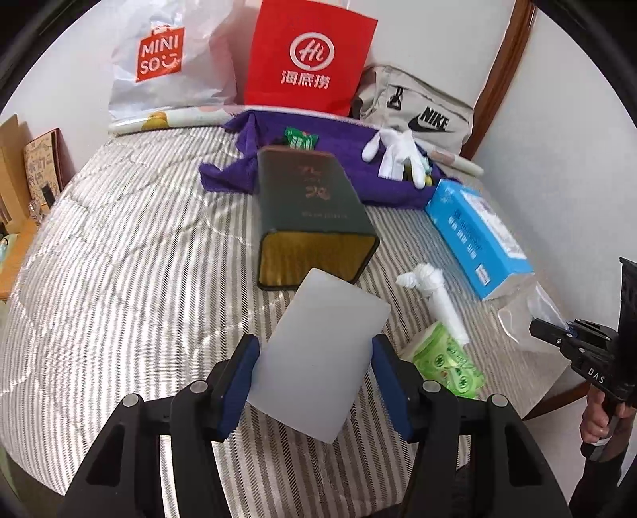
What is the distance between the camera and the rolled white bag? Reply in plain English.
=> It's about 7.8 in away.
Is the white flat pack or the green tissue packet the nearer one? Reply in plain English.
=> The white flat pack is closest.
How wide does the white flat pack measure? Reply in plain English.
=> Close to 2.0 in.
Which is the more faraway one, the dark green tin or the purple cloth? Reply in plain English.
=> The purple cloth sits farther back.
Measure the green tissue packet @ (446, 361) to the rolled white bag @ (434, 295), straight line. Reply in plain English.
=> 2.4 in
